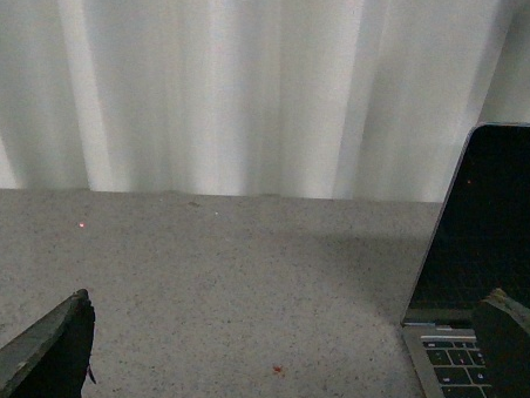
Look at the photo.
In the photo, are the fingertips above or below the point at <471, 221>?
below
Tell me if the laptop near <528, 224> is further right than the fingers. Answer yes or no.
yes
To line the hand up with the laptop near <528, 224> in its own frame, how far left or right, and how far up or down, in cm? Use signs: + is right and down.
20.9, 11.8
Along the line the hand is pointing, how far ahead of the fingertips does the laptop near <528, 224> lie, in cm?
22.3
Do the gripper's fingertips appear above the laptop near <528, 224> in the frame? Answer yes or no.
no
